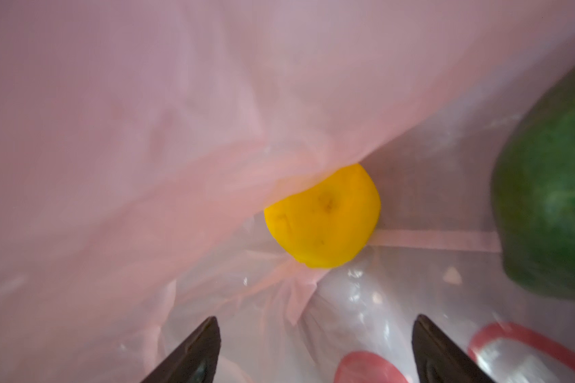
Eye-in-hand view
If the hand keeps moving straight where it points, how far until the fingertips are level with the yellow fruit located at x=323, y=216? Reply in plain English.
Close to 5.1 cm.
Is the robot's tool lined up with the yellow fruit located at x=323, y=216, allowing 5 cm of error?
yes
